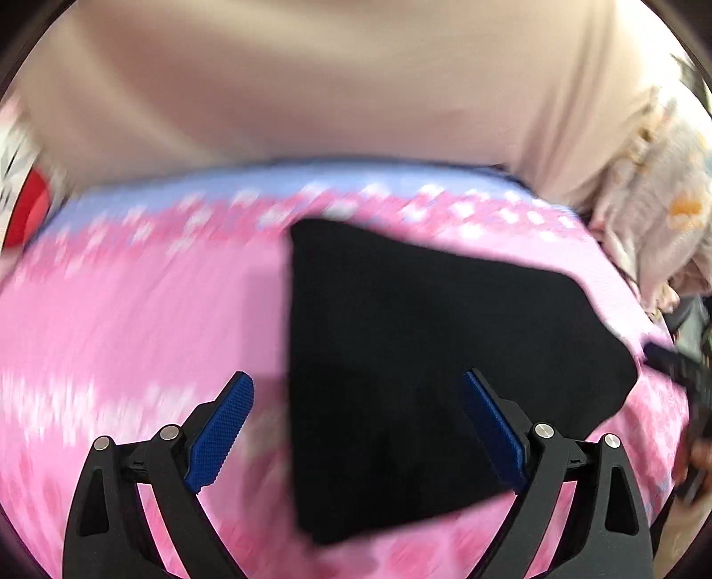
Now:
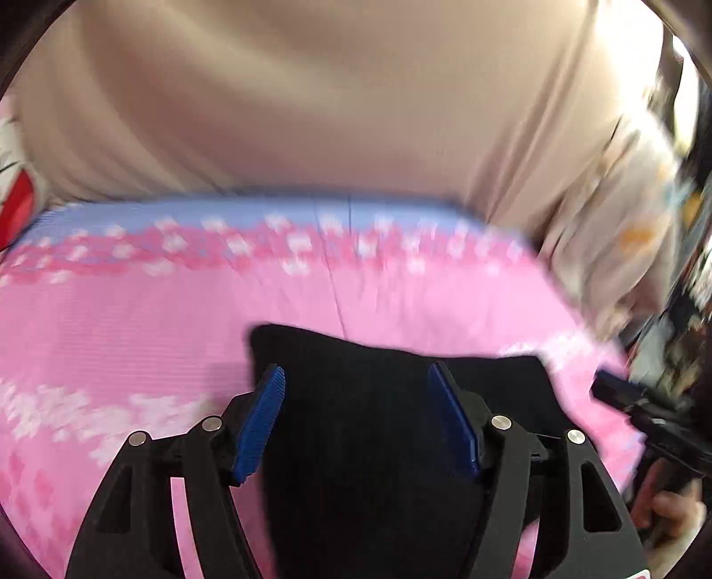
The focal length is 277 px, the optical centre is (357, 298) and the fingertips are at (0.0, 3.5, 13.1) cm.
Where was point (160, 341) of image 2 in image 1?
[179, 329]
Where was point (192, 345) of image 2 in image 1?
[216, 332]
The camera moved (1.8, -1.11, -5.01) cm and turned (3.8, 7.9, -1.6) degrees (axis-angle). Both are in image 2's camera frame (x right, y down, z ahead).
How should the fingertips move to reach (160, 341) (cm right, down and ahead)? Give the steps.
In image 1: (179, 329)
Lens distortion: too large to triangulate
Depth by eye ≈ 23.8 cm
Right of the camera ≈ -21.1 cm
Down from the camera ≈ 4.7 cm
From the fingertips = (right, down, depth) - fingertips = (-21.1, 4.7, 23.8) - (0.0, 3.5, 13.1) = (-21.1, 1.2, 10.7) cm
Between the fingers? no
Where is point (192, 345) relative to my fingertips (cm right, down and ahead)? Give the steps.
In image 1: (216, 332)
Lens distortion: too large to triangulate
Depth by eye ≈ 25.0 cm
Right of the camera ≈ -17.3 cm
Down from the camera ≈ 5.0 cm
From the fingertips = (right, down, depth) - fingertips = (-17.3, 5.0, 25.0) - (0.0, 3.5, 13.1) = (-17.3, 1.5, 11.9) cm
Between the fingers? no
